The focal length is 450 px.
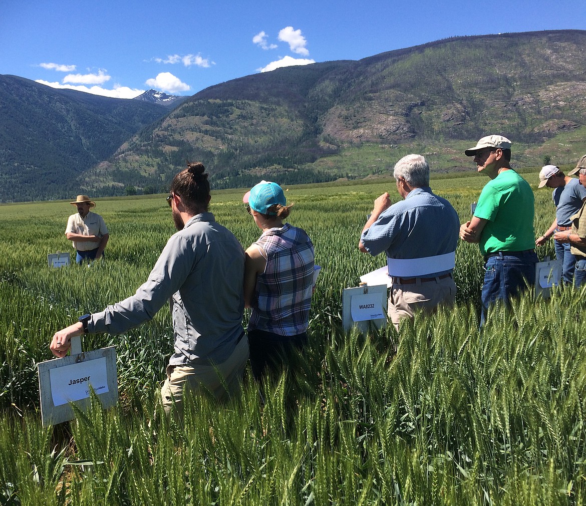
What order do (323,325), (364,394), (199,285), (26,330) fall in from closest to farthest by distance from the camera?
(364,394) < (199,285) < (26,330) < (323,325)

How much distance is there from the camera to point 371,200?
29.0m

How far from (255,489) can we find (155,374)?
219 cm

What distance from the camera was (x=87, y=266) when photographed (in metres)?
5.56

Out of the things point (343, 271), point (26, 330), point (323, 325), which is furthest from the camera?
point (343, 271)

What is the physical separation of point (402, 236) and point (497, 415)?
1.71 m

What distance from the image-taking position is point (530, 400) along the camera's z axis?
4.86 feet

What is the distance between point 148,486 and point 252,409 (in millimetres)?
440

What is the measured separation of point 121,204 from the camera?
51812mm

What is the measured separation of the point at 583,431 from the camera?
4.65 ft

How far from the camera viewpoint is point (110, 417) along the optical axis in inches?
63.1

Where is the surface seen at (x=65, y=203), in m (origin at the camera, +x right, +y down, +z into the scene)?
(-33.36, -7.30, 66.56)

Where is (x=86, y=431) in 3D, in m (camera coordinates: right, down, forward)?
(-0.69, 0.59, 1.51)

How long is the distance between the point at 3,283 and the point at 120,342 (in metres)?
2.85

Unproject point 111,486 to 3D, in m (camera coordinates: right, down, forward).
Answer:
(-0.51, 0.65, 1.27)

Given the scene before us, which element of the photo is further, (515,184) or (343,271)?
(343,271)

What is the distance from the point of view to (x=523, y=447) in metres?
1.42

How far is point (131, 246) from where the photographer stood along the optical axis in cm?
988

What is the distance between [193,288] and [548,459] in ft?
5.16

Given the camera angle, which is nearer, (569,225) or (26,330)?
(26,330)

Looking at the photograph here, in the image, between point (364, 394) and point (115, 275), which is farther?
point (115, 275)

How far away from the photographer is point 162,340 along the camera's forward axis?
3.30 metres

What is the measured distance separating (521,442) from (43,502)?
1397mm
